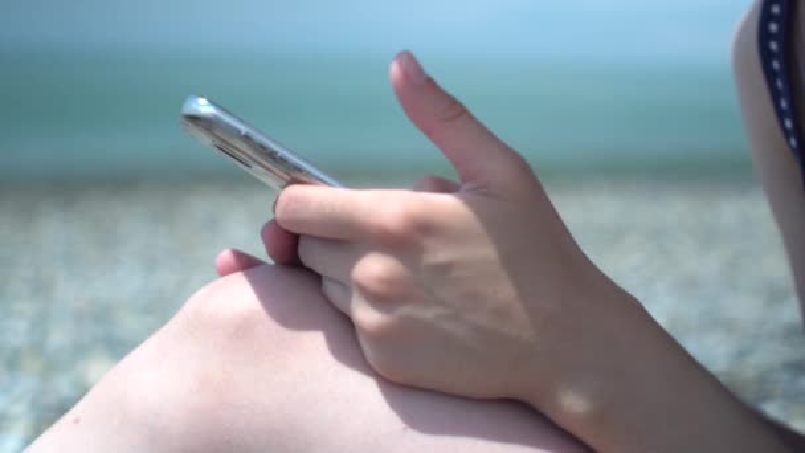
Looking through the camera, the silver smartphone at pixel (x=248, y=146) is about 0.521m away.
